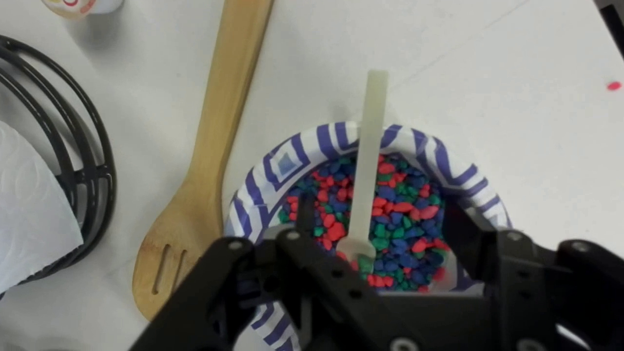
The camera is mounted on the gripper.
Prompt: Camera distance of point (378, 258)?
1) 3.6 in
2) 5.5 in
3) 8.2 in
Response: 3

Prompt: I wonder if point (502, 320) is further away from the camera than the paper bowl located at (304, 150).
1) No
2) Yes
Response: 1

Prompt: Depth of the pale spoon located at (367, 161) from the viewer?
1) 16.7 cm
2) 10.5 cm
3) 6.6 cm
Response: 1

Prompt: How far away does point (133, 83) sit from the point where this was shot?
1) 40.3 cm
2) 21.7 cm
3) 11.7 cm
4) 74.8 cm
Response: 2

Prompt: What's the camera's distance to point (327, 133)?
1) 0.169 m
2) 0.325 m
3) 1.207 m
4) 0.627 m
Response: 1

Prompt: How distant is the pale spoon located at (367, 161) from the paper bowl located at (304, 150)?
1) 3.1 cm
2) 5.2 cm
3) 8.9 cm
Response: 1

